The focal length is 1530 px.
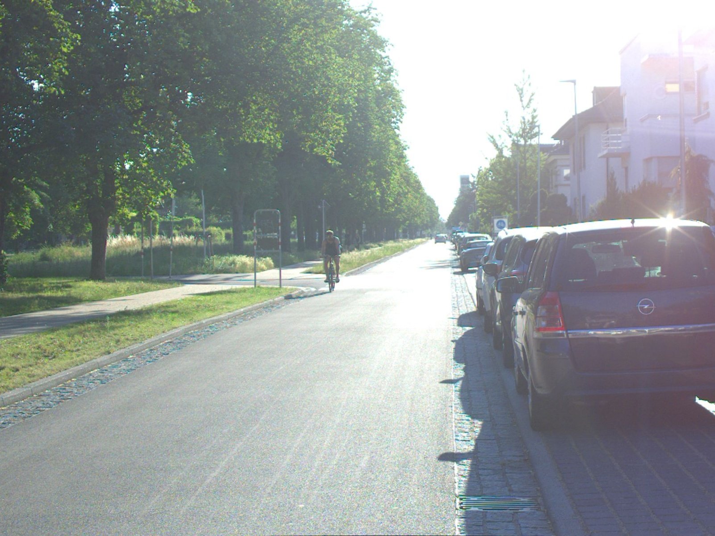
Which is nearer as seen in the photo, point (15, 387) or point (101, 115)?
point (15, 387)

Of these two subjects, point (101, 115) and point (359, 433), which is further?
point (101, 115)

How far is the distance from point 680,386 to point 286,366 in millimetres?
7634

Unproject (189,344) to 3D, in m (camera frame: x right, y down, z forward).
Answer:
(-2.49, 1.13, 22.72)

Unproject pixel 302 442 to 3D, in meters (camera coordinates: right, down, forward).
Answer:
(-0.42, 1.33, 11.76)

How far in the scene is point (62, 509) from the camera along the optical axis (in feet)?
29.7

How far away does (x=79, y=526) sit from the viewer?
840 centimetres

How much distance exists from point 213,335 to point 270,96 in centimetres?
1878

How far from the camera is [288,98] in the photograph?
39920 millimetres

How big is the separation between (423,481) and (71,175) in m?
31.4

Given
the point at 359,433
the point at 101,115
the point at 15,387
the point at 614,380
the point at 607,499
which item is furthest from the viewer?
the point at 101,115

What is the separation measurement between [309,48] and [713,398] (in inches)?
1209

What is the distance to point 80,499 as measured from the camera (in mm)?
9327

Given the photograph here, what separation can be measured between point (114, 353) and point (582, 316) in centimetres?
997

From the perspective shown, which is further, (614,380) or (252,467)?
(614,380)

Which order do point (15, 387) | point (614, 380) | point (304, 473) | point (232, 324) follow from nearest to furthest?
point (304, 473)
point (614, 380)
point (15, 387)
point (232, 324)

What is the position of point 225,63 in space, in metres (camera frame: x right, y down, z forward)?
(-4.19, -6.46, 48.72)

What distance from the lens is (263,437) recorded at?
12.1 meters

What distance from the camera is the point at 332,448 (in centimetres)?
1144

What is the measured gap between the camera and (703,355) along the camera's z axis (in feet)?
37.0

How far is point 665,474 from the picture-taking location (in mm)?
9979

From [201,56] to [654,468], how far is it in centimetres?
3170

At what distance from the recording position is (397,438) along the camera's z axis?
1202 centimetres
